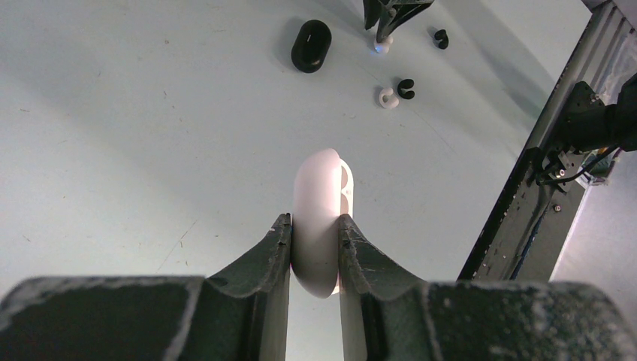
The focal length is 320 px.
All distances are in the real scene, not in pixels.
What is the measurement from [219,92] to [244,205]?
0.420 feet

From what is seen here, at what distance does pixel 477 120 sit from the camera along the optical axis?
0.474 metres

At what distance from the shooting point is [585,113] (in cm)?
49.7

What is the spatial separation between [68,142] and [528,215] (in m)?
0.583

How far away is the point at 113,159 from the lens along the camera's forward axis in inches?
12.35

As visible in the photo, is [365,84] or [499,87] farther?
[499,87]

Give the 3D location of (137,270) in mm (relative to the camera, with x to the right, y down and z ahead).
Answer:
(-176, 86, 309)

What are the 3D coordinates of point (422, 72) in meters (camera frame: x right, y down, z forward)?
(0.142, -0.151, 0.451)

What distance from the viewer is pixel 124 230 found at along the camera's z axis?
309mm

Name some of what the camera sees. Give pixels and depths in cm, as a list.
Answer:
- white case (318, 187): 13.5 cm

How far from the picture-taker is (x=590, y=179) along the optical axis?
535 mm

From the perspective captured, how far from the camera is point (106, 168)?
310mm

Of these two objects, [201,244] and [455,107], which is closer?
[201,244]

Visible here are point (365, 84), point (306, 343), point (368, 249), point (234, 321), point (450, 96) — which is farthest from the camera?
point (450, 96)

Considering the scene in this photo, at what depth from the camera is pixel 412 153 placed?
0.429m

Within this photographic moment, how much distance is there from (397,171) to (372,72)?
133 mm

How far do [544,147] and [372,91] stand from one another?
0.303 m

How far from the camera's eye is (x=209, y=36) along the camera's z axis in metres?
0.359
